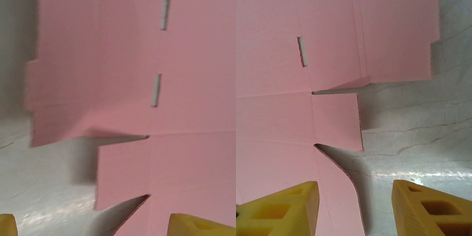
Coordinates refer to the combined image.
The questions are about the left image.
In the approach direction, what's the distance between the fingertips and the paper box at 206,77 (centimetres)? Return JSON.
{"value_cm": 10.0}

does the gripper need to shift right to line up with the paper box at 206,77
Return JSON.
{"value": true}

